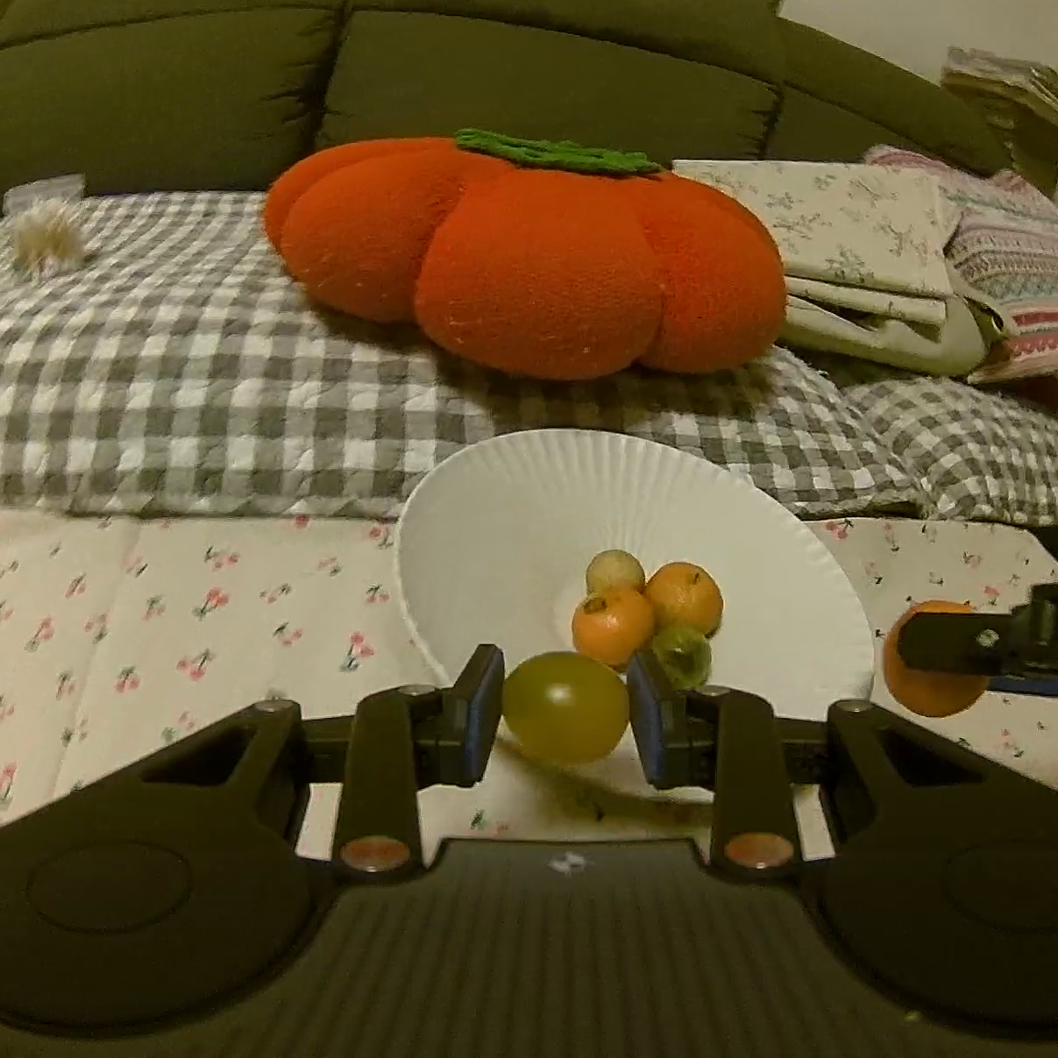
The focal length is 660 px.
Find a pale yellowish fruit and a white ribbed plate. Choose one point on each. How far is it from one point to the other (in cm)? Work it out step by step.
Pale yellowish fruit: at (615, 572), depth: about 28.3 cm
White ribbed plate: at (486, 533), depth: about 28.4 cm
Difference across the image: about 5.8 cm
Depth difference = 28.4 - 28.3 = 0.1 cm
Straight-line distance = sqrt(difference across the image^2 + depth difference^2) = sqrt(5.8^2 + 0.1^2) = 5.8 cm
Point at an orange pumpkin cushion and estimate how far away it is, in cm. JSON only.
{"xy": [521, 261], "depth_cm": 29.5}
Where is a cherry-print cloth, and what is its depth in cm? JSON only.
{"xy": [136, 621], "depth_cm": 23.5}
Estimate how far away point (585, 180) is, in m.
0.347
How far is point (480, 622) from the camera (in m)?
0.247
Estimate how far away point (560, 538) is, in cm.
30.9
